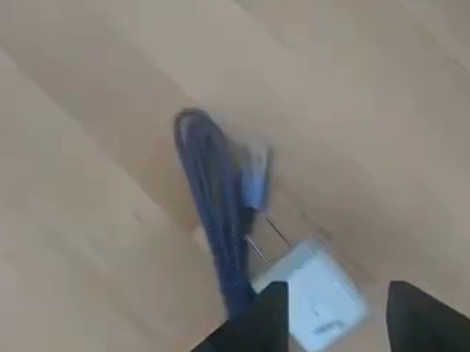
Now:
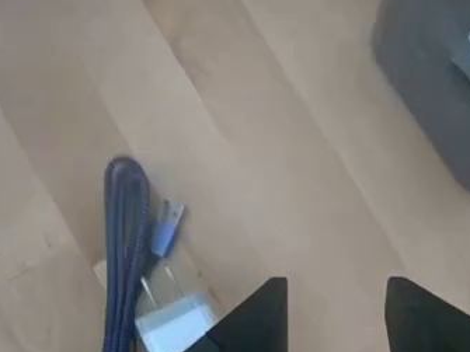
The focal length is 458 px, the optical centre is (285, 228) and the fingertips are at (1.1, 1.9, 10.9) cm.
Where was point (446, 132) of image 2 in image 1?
out of view
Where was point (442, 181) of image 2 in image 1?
out of view
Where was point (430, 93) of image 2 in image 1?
out of view
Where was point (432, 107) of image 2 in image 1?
out of view
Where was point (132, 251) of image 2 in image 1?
[224, 210]
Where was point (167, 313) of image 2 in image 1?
[284, 267]
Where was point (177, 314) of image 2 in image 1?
[295, 266]
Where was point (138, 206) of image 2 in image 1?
[218, 161]
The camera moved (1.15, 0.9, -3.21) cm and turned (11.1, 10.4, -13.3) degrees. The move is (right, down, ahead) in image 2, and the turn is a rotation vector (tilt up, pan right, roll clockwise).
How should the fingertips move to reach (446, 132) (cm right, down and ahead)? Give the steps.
Same point in image 1: out of view, so can't triangulate
Depth by eye ≈ 24.9 cm
Right of the camera = (x - centre x) * depth / focal length = (446 - 285) * 24.9 / 458 = 8.8 cm
Down from the camera = (y - centre y) * depth / focal length = (132 - 228) * 24.9 / 458 = -5.2 cm
From the fingertips = (right, down, depth) - fingertips = (8.8, -5.2, 24.9) - (1.1, 1.9, 10.9) = (7.7, -7.1, 14.0) cm
Between the fingers? no
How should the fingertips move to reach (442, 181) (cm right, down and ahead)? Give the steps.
Same point in image 1: out of view, so can't triangulate
Depth by eye ≈ 26.8 cm
Right of the camera = (x - centre x) * depth / focal length = (442 - 285) * 26.8 / 458 = 9.2 cm
Down from the camera = (y - centre y) * depth / focal length = (181 - 228) * 26.8 / 458 = -2.8 cm
From the fingertips = (right, down, depth) - fingertips = (9.2, -2.8, 26.8) - (1.1, 1.9, 10.9) = (8.1, -4.7, 15.9) cm
Between the fingers? no
